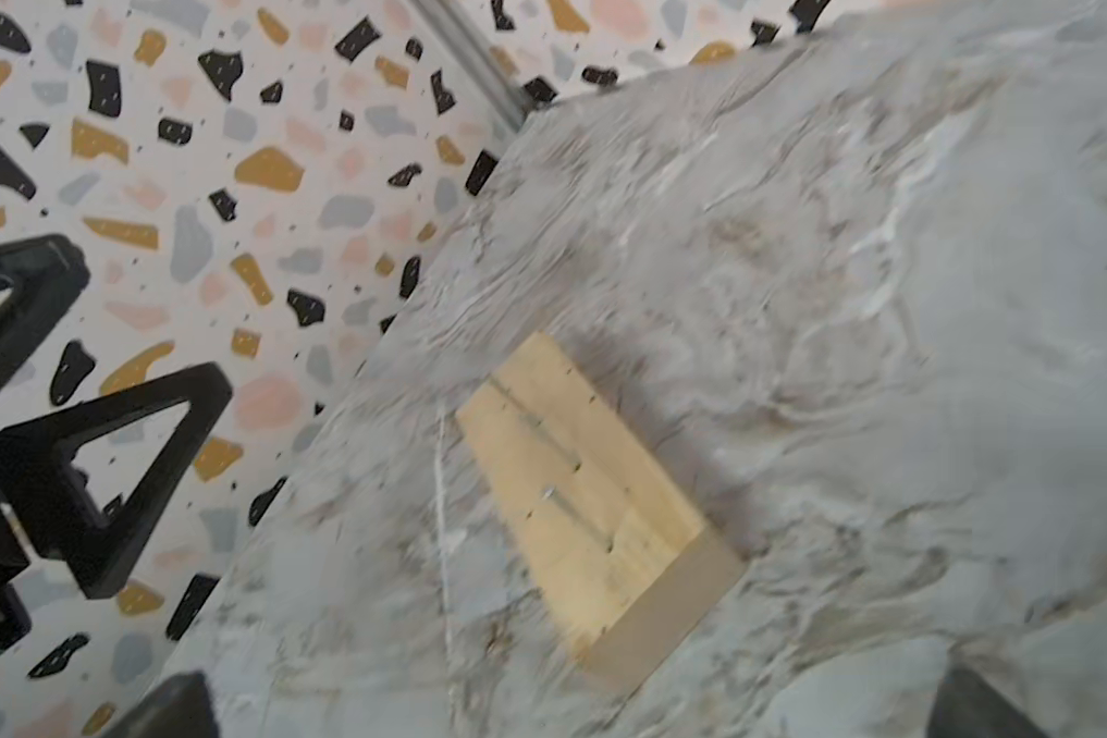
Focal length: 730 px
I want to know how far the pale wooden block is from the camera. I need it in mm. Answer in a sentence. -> I'd estimate 353 millimetres.
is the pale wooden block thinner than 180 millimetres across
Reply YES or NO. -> YES
